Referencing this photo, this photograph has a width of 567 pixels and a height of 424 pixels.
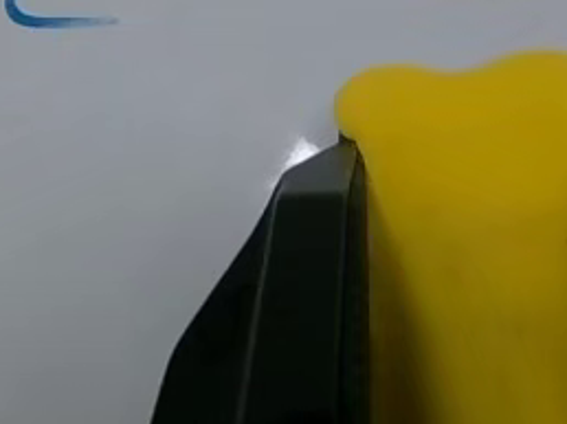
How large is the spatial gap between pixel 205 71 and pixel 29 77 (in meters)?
0.033

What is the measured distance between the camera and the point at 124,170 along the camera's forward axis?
0.463ft

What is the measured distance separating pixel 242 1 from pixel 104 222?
0.146ft

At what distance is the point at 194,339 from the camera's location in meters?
0.073

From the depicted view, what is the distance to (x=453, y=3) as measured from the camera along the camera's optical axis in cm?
13.8

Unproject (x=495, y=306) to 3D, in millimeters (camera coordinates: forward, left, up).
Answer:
(92, -23, -10)

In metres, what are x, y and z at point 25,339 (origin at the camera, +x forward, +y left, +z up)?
(0.133, 0.036, -0.018)

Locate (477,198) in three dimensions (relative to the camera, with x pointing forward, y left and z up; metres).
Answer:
(0.097, -0.022, 0.001)

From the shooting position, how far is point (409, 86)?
104 millimetres

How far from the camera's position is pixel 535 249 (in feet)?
0.307

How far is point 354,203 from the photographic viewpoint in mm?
91

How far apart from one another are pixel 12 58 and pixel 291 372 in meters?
0.112

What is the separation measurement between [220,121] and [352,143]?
4.0 centimetres

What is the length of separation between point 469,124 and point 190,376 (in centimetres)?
4.8

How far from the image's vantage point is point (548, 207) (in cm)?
9.6

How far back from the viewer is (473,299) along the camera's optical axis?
93mm

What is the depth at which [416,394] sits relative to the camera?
91 millimetres
